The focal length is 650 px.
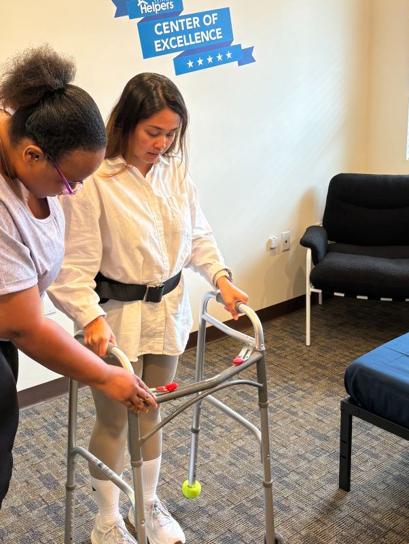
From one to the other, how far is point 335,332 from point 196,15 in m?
1.97

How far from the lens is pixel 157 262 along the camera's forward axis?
187 centimetres

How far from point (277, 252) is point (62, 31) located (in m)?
1.89

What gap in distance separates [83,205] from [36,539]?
1.22 meters

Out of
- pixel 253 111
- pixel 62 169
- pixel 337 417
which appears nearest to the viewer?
pixel 62 169

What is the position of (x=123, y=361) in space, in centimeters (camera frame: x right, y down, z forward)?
(-20, 21, 161)

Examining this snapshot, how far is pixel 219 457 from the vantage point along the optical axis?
2729 millimetres

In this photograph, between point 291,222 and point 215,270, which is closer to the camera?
point 215,270

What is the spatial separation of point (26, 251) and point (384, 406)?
1.50 m

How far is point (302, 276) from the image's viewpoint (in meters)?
4.26

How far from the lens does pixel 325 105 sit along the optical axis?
4.04m

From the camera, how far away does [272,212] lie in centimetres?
392

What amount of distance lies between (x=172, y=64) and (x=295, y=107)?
0.96 meters

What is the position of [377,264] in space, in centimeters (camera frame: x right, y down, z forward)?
(96, -5, 363)

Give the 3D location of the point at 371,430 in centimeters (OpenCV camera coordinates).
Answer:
(72, 67, 290)

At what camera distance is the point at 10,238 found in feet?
4.11

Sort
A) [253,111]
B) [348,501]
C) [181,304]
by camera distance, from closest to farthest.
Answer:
[181,304]
[348,501]
[253,111]

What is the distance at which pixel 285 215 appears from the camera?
4006 millimetres

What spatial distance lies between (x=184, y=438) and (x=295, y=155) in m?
1.90

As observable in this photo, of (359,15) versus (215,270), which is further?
(359,15)

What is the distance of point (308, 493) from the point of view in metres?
2.51

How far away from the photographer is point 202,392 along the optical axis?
5.86ft

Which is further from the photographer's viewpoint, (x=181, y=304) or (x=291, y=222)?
(x=291, y=222)
